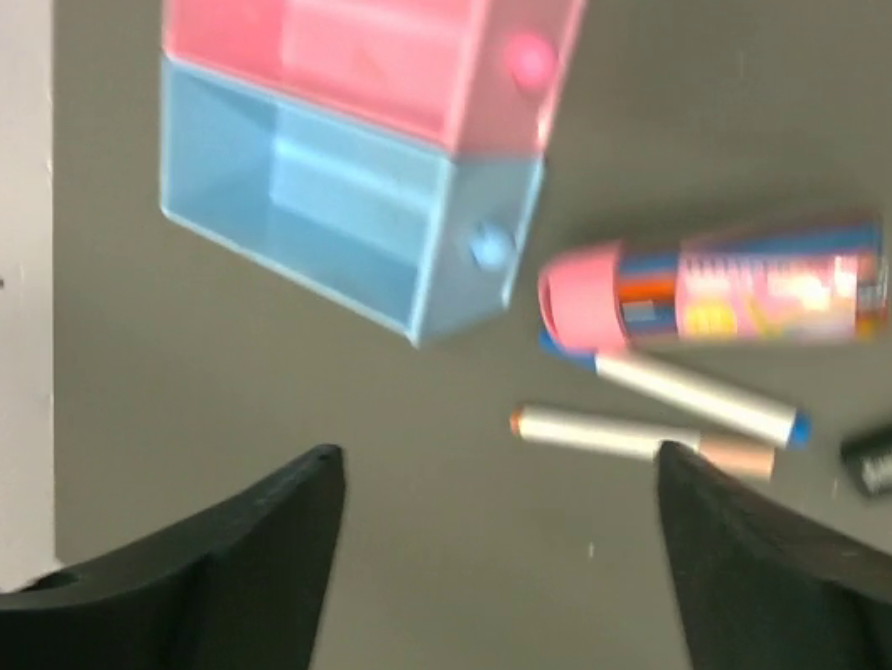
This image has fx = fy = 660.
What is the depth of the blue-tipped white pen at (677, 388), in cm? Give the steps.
Physical span ~ 12.1 cm
Edge pixels: (541, 342), (808, 434)
Span in the image = sqrt((808 - 541)**2 + (434 - 342)**2) = 282 px
Depth = focal length * physical span / span in the image = 660 * 12.1 / 282 = 28.3 cm
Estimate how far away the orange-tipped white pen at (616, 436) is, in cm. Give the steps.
Physical span ~ 12.2 cm
Edge pixels: (510, 418), (772, 463)
Span in the image = sqrt((772 - 510)**2 + (463 - 418)**2) = 266 px
Depth = focal length * physical span / span in the image = 660 * 12.2 / 266 = 30.3 cm
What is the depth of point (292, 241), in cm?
33.0
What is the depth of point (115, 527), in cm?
56.6
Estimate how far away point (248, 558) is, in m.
0.096
